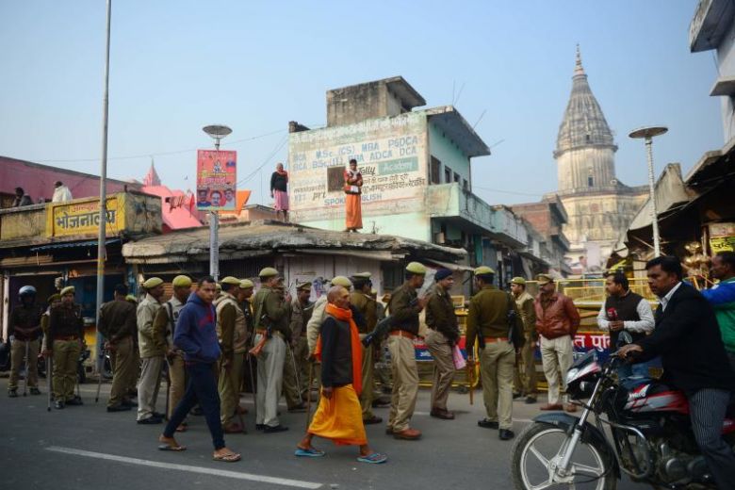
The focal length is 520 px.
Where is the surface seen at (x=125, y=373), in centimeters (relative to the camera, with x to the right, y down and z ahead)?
(-370, 197, 800)

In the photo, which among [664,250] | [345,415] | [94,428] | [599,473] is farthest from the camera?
[664,250]

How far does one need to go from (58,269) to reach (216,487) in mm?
13137

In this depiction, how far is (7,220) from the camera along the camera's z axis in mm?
16359

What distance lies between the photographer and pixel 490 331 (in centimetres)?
612

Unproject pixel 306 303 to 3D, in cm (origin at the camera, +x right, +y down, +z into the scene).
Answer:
(-105, 102, 905)

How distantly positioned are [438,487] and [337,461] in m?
1.19

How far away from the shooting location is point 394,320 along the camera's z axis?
620cm

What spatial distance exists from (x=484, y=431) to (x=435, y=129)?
54.8ft

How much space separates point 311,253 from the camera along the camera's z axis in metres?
12.7

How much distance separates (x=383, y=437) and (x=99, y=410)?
4677mm

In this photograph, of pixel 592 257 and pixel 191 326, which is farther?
pixel 592 257

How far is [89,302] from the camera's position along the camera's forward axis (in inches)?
580

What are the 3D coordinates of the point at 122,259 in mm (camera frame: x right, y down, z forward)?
(-6714, 400, 14289)

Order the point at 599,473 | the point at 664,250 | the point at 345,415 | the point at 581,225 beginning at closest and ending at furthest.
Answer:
1. the point at 599,473
2. the point at 345,415
3. the point at 664,250
4. the point at 581,225

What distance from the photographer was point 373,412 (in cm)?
773

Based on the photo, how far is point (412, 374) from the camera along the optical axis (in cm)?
605

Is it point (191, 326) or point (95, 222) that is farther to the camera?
point (95, 222)

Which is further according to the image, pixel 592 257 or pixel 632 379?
pixel 592 257

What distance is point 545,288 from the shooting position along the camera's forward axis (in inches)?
310

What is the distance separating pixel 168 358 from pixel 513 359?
4.44 metres

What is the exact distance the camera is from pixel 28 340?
9.57 metres

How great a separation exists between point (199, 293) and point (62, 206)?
40.0 feet
